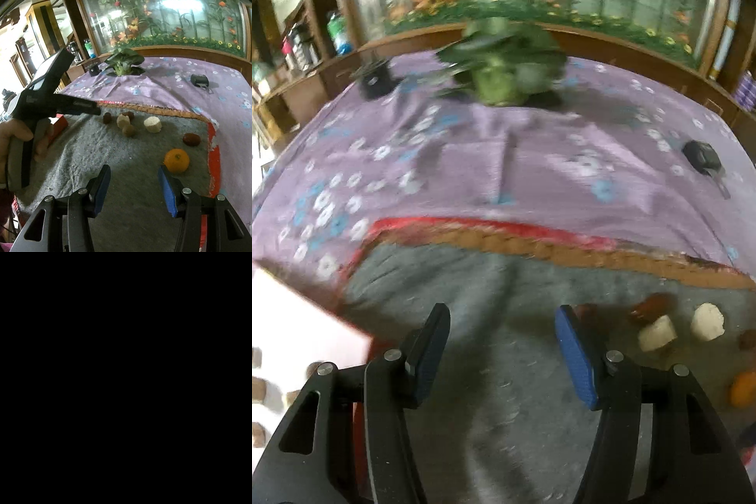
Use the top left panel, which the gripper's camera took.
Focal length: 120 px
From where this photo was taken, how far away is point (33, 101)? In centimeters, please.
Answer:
10.2 cm
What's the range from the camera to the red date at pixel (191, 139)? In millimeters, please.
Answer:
158 mm
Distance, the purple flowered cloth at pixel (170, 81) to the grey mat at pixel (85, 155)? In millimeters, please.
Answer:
314 mm
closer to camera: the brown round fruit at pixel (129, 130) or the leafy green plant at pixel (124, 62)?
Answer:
the brown round fruit
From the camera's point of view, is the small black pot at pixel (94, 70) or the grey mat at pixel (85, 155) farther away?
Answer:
the small black pot
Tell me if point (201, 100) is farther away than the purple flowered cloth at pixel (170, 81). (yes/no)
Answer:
no
